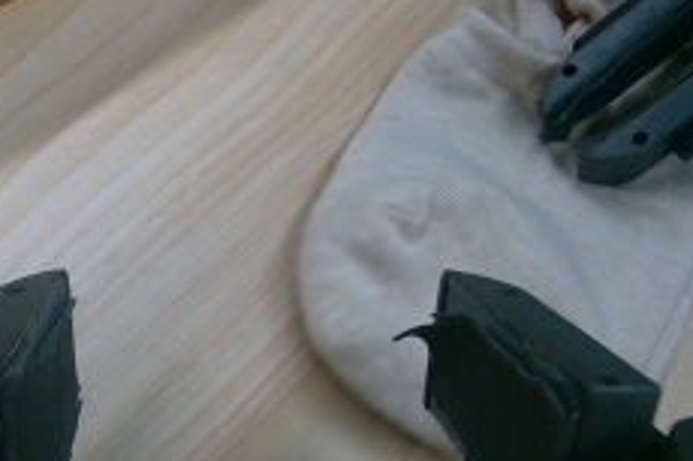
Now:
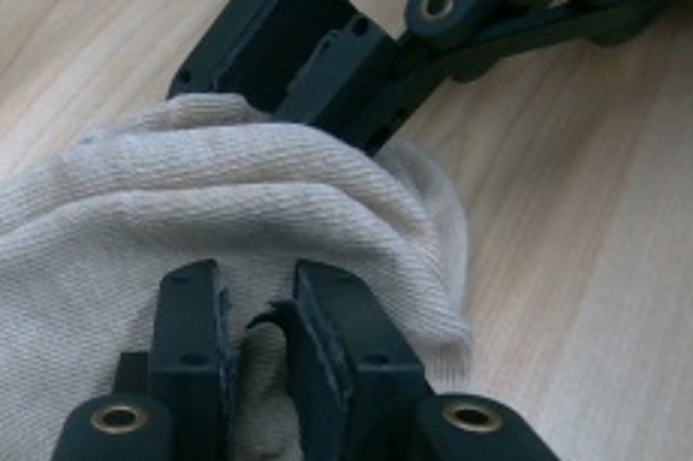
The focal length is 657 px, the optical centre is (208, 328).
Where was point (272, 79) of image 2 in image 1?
moved
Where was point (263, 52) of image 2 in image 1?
moved
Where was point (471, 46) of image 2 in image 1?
moved
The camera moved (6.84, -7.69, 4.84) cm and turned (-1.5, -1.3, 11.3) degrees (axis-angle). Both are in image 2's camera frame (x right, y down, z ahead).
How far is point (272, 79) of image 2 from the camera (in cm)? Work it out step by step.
In image 1: it moved, so can't triangulate
Depth by eye ≈ 12.9 cm
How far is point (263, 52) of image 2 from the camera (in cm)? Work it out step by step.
In image 1: it moved, so can't triangulate
Depth by eye ≈ 12.4 cm
